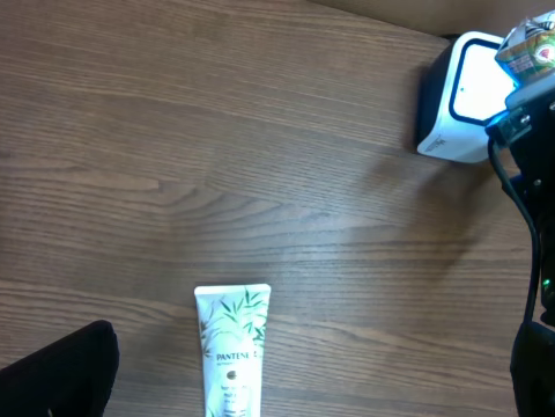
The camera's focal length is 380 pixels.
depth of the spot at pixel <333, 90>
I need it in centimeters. around 44.6 cm
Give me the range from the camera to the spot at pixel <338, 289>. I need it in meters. around 0.412 m
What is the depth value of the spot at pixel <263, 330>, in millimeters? around 391 mm
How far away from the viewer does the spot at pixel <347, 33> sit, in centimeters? around 45.9 cm
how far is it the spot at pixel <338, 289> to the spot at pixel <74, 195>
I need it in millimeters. around 292 mm
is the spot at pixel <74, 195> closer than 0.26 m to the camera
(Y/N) N
